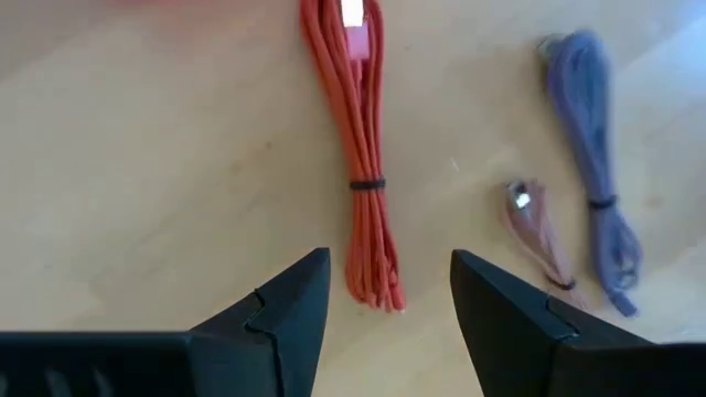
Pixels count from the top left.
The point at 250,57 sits 16 cm from the camera.
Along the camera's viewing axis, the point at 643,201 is 23 cm out.
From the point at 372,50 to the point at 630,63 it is 16 cm.
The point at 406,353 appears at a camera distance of 21 cm.
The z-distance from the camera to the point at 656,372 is 4 cm.
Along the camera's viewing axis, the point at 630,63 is 21 cm out.
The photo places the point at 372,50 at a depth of 16 cm.
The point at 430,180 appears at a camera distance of 19 cm.
